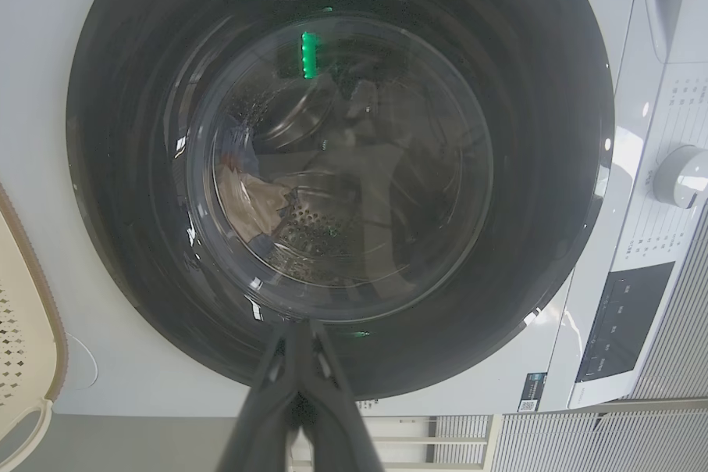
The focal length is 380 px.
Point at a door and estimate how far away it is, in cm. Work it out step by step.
Pixel: (122, 223)
Edges: (75, 194), (592, 194)
Size in the image = 592 − 75 = 517 px
True size ≈ 47.6 cm
Distance = focal length × true size / size in the image = 380 × 47.6 / 517 = 35.0 cm
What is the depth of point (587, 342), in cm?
44.7
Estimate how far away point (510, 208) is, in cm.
35.8
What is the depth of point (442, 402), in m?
0.487
